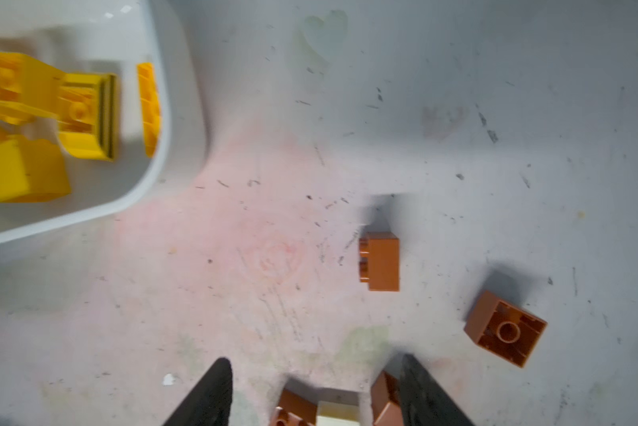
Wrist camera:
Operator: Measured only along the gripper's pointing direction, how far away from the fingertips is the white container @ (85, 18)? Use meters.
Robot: 0.194
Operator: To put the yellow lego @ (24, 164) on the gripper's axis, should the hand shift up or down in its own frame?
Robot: up
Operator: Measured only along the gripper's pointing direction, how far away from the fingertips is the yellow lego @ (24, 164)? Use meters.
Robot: 0.135
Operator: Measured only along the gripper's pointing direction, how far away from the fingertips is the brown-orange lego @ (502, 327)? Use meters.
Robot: 0.064
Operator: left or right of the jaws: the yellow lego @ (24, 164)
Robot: left
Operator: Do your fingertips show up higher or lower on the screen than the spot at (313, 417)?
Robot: higher
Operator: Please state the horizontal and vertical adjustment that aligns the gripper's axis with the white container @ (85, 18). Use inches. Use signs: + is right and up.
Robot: [-6.8, 4.8]
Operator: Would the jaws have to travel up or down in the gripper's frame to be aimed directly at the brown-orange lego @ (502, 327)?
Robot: down
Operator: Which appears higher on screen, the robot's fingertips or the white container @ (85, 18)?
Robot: the white container @ (85, 18)
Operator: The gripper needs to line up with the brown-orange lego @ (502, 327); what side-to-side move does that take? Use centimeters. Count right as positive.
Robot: 12.7
